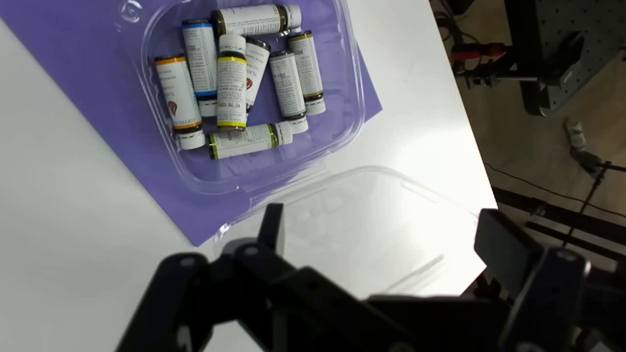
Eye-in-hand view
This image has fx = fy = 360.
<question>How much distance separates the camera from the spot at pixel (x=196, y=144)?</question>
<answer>31.5 cm, roughly.</answer>
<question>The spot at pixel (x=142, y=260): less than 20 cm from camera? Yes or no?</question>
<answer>No.</answer>
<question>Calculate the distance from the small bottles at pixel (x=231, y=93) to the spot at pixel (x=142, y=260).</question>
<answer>Close to 18.4 cm.</answer>
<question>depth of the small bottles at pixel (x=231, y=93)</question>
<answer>It's 29.8 cm away.</answer>
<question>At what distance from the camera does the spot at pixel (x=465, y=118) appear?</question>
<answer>Maybe 50.3 cm.</answer>
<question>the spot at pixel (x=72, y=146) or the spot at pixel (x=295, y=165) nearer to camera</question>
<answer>The spot at pixel (x=72, y=146) is closer.</answer>
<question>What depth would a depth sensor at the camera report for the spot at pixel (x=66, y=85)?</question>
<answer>I'd estimate 28.0 cm.</answer>
